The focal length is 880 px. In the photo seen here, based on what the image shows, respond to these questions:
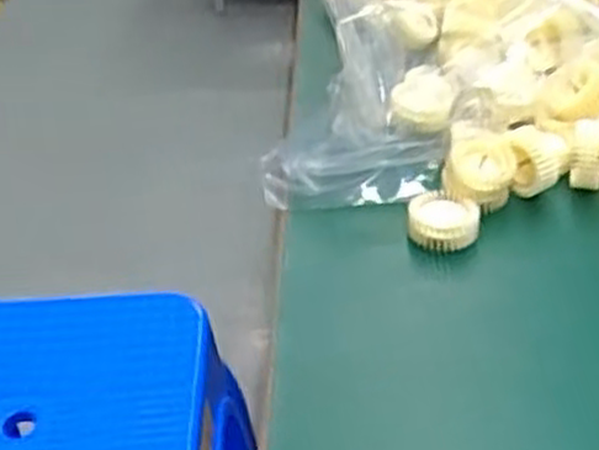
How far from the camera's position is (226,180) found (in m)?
2.034

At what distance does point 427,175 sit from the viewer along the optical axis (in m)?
0.423

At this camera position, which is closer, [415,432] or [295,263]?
[415,432]

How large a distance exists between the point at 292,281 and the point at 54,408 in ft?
1.316

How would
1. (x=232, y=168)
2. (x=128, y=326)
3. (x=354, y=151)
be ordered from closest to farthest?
1. (x=354, y=151)
2. (x=128, y=326)
3. (x=232, y=168)

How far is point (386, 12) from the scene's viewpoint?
0.504 meters

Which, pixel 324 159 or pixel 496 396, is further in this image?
pixel 324 159

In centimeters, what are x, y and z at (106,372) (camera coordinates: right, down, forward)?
(-16.0, 12.3, 73.0)

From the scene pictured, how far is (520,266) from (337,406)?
112mm

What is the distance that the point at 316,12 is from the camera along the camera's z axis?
60.5cm

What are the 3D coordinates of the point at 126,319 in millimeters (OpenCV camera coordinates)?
(-151, 83, 766)

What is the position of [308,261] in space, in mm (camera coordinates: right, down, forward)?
(4, 17, 400)

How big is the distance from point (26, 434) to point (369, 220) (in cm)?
41.8

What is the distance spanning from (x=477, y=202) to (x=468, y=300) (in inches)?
2.08

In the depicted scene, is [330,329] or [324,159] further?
[324,159]

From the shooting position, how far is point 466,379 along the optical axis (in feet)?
1.107

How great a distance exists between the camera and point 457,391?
0.334 m

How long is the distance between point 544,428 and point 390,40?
271 millimetres

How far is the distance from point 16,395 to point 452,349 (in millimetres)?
479

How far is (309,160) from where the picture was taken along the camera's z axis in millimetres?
437

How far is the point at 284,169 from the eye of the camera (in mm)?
445

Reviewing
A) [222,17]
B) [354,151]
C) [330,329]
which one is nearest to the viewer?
[330,329]

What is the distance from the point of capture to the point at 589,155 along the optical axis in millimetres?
413
